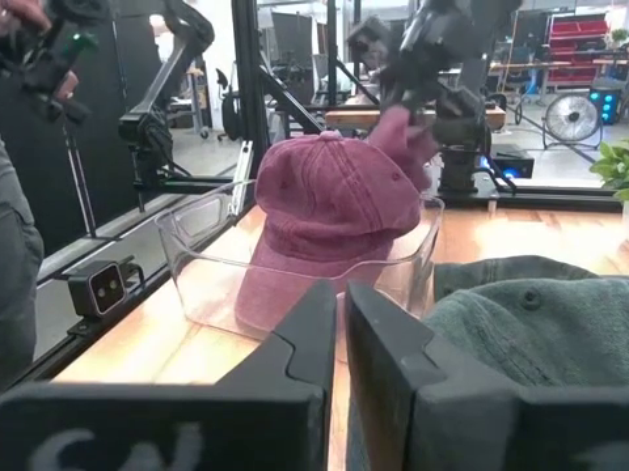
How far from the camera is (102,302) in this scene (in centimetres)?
42.0

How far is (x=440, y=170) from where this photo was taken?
74.0 cm

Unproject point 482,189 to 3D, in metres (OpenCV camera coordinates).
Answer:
(0.288, -0.080, 0.741)

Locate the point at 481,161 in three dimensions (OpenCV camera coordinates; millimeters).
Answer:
(297, -132, 770)

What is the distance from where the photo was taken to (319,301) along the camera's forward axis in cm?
8.9

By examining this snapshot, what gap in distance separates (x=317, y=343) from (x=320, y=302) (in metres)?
0.018

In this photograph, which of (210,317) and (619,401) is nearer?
(619,401)

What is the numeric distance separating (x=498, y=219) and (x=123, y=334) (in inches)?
22.50

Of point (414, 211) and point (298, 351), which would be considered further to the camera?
point (414, 211)

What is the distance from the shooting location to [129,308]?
456 millimetres

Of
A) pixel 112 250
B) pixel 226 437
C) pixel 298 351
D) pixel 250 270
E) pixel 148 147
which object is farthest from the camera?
pixel 112 250

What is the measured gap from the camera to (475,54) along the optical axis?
49.1cm

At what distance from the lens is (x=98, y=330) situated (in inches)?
16.24

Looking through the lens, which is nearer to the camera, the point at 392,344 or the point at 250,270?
the point at 392,344

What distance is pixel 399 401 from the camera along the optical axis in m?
0.067

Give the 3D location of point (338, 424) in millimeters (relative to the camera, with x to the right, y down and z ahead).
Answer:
(17, 136, 304)

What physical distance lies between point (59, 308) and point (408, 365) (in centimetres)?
218.4

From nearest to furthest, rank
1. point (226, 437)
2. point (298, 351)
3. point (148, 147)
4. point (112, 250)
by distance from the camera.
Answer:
point (226, 437), point (298, 351), point (148, 147), point (112, 250)

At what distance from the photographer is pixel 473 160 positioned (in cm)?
71.4

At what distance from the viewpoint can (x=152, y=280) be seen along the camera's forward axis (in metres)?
0.509

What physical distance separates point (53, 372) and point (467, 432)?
0.420 m

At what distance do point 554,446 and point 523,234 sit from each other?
2.166 feet

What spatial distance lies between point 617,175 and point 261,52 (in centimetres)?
56.6
